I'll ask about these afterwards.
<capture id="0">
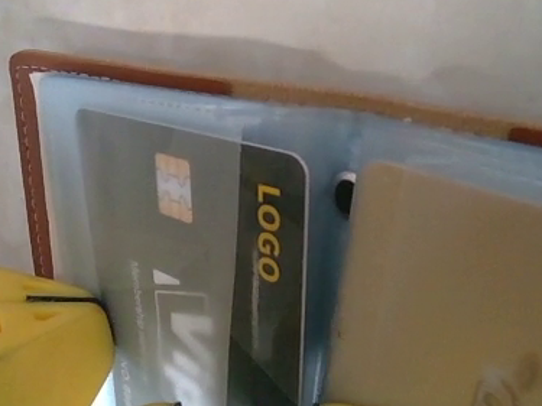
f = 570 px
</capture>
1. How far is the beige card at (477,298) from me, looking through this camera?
7.1cm
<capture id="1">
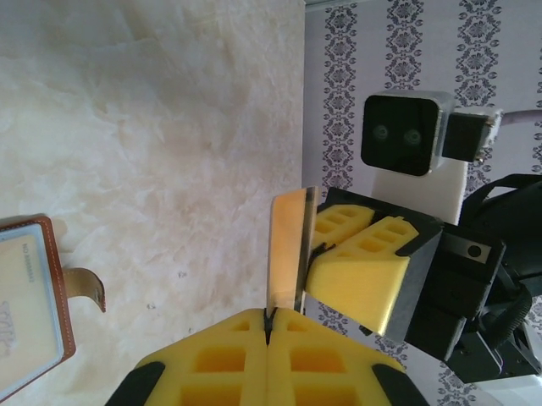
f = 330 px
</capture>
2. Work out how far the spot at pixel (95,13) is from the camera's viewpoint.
24.9cm
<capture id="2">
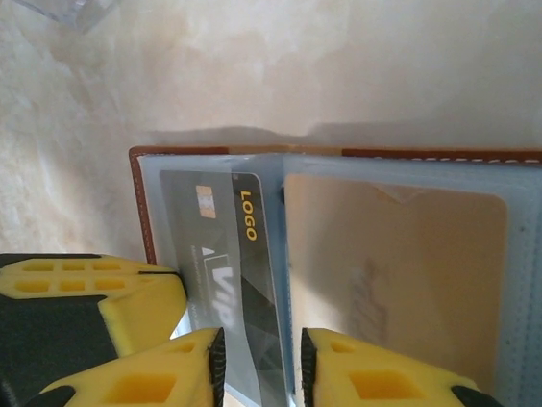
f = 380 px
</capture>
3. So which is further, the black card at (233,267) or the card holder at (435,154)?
The black card
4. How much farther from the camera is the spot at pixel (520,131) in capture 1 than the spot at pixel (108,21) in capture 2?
46.0cm
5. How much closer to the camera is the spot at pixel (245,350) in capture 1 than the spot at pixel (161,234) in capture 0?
3.0cm
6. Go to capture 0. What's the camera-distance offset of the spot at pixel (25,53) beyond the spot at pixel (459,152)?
6.0cm
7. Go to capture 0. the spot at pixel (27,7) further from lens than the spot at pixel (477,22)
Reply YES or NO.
YES
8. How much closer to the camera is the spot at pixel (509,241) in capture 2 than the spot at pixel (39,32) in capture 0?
5.3cm
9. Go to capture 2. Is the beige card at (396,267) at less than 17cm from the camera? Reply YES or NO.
YES
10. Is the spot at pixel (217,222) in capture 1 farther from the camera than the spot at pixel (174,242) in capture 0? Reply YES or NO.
YES
